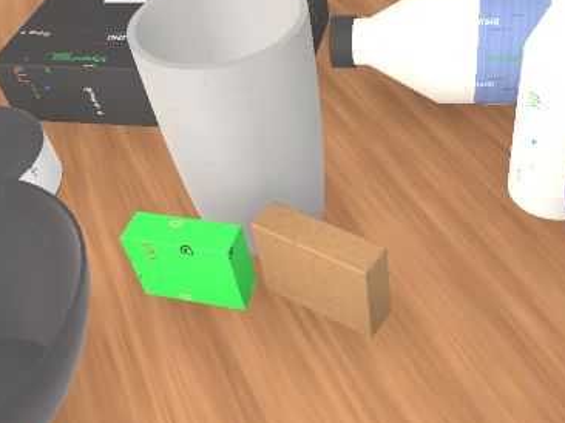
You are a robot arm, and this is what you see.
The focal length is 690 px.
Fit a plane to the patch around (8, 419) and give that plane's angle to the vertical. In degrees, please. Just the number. 17
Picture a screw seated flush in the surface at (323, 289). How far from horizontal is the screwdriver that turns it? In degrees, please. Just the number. 0
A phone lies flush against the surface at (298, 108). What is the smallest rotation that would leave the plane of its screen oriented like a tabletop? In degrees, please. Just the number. 89
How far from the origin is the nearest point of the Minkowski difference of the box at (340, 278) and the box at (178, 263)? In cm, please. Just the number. 0.6
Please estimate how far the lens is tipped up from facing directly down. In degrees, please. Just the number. 46
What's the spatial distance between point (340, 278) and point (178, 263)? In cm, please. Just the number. 7.5
